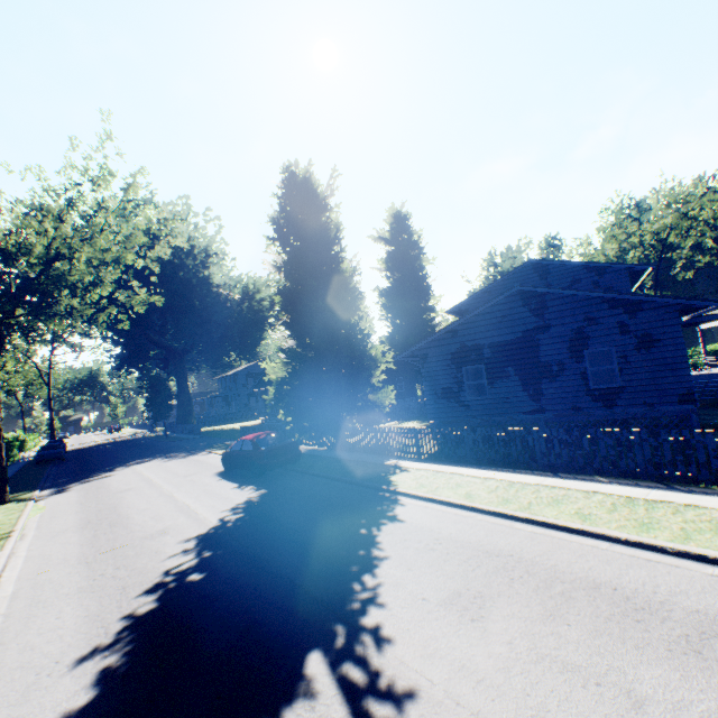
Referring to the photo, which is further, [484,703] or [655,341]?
[655,341]

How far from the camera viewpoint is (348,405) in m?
18.3

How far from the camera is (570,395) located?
49.0 ft

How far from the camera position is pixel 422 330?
43594mm

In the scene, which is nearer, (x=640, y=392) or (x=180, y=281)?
(x=640, y=392)

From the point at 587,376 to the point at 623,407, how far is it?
1682 millimetres

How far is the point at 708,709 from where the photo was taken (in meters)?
3.21

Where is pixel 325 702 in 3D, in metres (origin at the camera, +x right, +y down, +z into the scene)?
(-0.35, 3.63, 3.79)

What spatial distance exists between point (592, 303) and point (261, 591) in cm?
1523

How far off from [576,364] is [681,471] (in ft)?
23.5

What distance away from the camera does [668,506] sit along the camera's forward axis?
23.3ft

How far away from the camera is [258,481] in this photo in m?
14.3

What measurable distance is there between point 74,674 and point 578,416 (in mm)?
16446

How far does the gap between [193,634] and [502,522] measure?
6004mm

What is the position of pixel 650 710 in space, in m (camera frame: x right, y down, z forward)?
(2.65, 3.20, 3.26)

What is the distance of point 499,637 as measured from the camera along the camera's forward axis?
4.38 m

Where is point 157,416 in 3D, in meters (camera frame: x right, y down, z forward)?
(-22.84, 6.55, 40.72)

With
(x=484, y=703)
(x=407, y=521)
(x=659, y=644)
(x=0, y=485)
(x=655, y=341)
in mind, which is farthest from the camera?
(x=0, y=485)

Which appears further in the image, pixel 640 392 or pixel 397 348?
pixel 397 348

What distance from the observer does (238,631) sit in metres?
5.16

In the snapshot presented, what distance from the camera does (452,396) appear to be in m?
17.5

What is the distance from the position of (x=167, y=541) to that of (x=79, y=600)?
2.44m

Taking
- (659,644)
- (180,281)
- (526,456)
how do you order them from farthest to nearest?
(180,281)
(526,456)
(659,644)
